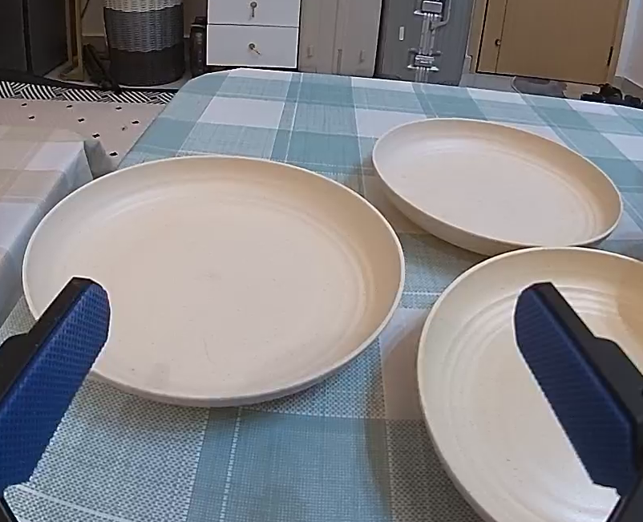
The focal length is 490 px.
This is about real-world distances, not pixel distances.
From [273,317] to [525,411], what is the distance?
0.156 meters

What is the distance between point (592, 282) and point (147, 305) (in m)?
0.297

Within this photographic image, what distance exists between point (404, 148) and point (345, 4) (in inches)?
68.98

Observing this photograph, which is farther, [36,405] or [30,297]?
[30,297]

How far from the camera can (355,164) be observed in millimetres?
480

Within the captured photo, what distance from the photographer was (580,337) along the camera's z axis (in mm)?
89

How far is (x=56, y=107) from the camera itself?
184.5 cm

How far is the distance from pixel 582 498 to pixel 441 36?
2.165 m

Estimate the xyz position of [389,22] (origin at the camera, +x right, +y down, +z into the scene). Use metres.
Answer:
(0.306, -1.035, 1.960)

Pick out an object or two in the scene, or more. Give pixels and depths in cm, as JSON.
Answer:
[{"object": "ribbed cream plate", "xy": [493, 406], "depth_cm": 24.2}, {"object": "large cream plate", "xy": [211, 269], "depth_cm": 32.6}, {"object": "checked tablecloth", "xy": [243, 519], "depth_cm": 19.7}, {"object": "smaller cream plate", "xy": [493, 183], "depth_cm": 45.8}]

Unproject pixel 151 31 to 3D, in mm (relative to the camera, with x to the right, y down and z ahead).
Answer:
(-785, -1016, 1971)

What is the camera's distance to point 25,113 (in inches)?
70.20

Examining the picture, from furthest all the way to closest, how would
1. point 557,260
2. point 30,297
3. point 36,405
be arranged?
point 557,260
point 30,297
point 36,405

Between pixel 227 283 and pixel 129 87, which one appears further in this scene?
pixel 129 87

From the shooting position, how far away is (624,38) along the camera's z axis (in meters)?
2.551

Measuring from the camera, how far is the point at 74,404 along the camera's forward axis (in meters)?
0.229

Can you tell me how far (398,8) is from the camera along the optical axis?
1.919 m

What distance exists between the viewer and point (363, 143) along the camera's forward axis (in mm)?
517
